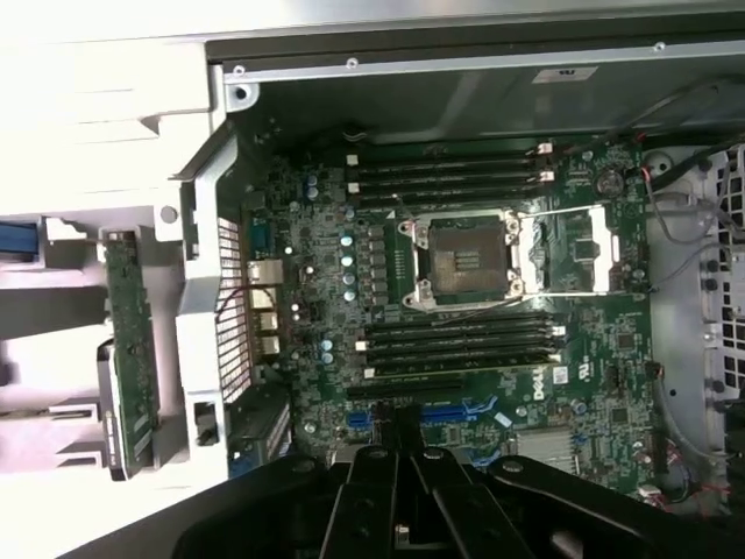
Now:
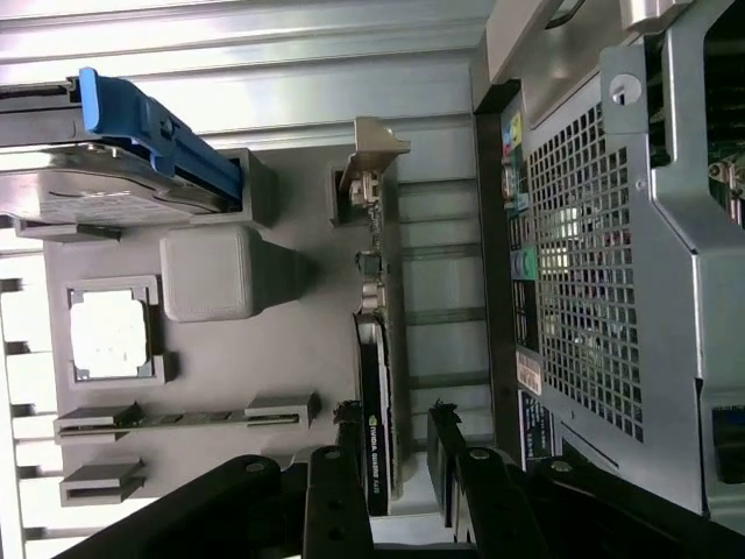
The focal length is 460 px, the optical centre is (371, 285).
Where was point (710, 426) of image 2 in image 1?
[192, 413]
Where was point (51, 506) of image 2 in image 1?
out of view
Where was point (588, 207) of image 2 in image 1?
hidden
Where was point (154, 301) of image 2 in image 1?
out of view
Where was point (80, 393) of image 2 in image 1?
out of view
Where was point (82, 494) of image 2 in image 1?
out of view
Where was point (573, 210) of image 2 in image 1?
hidden
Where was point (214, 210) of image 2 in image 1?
[15, 261]
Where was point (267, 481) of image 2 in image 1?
on the gripper
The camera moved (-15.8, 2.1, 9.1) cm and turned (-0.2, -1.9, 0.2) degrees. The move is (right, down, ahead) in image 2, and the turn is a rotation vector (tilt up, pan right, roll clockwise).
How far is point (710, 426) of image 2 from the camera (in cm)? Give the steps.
Same point in image 1: (192, 413)
Lens distortion: small
With the camera's turn undone = (192, 413) rotated by (0.2, 1.9, -0.2) degrees = (210, 410)
Shift in x = 210 - 710 = -500 px
Pixels from centre = 210 - 371 = -161 px
Depth = (focal length * move right - pixels from centre * move ahead) / shift = (460 * (-15.8) - (-161) * 9.1) / (-500) = (-7268 - (-1465.1)) / (-500) = -5802.9 / (-500) = 11.6 cm
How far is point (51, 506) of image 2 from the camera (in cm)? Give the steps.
Same point in image 1: out of view, so can't triangulate
Estimated depth: about 29.0 cm
